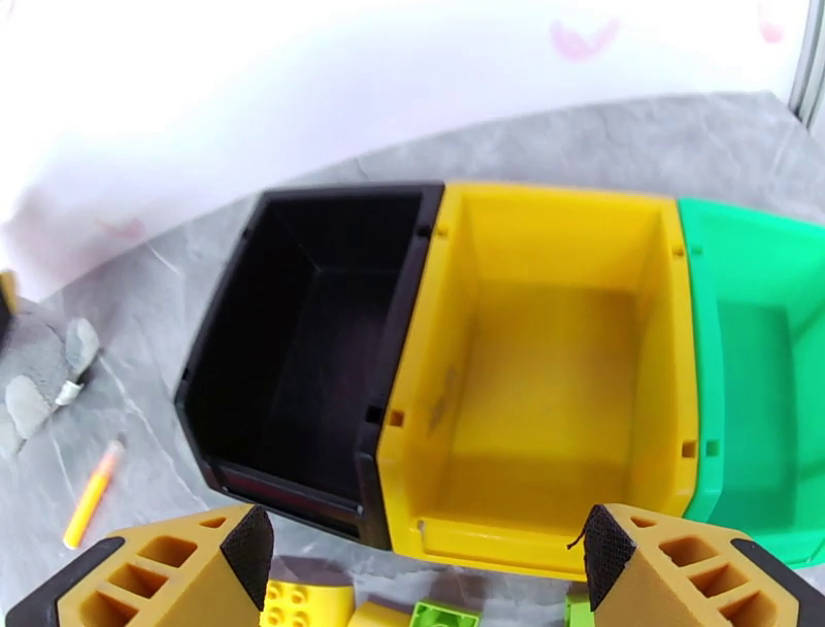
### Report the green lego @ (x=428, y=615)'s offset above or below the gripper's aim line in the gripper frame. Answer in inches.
4.9 in down.

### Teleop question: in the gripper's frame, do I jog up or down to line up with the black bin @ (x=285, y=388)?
Down.

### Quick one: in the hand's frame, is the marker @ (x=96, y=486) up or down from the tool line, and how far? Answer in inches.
6.4 in down.

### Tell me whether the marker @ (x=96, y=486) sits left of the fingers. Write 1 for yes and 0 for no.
1

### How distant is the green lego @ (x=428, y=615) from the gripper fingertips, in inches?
5.0 in.

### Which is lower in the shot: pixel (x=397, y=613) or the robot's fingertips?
Pixel (x=397, y=613).

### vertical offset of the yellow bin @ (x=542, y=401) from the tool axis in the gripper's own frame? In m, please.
0.062 m down.

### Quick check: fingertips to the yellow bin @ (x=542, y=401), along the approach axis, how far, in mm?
125 mm.

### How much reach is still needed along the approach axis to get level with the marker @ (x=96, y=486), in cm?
10.8 cm.

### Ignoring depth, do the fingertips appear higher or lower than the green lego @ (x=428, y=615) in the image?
Higher.

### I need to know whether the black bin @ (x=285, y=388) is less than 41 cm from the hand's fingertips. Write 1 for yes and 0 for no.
1

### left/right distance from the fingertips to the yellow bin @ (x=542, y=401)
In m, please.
0.063 m to the right.

